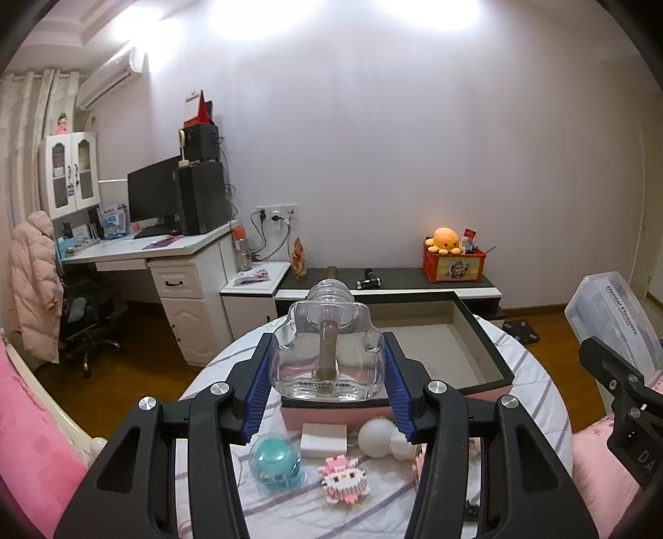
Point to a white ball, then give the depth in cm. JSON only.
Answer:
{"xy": [375, 435], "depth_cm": 21.7}

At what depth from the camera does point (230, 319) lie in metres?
1.318

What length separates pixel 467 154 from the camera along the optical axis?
1.196 metres

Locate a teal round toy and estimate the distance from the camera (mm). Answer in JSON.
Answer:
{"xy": [274, 460], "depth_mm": 201}

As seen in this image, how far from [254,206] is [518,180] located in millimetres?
1675

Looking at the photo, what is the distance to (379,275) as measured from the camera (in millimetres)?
1401

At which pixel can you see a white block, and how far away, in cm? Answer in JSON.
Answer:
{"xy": [325, 440], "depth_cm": 23.3}

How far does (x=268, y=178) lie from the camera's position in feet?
4.535

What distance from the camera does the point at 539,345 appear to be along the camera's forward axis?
3.896 ft

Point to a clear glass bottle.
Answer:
(325, 353)

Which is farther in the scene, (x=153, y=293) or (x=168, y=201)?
(x=153, y=293)

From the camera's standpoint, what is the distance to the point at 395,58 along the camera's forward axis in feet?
3.353

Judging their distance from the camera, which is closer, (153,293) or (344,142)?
(344,142)

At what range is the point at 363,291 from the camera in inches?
48.12

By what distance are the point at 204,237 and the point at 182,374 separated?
81.8cm

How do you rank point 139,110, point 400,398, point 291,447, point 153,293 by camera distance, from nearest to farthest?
point 400,398, point 291,447, point 139,110, point 153,293

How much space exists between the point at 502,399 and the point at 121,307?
2.715 metres

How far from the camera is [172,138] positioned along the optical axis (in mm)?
1318

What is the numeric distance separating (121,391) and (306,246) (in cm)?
149.2

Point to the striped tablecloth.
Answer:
[298,506]

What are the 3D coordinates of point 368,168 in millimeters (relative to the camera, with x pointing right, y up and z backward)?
(238, 575, -1307)

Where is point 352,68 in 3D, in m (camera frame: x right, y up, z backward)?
(0.151, 1.136, -1.081)
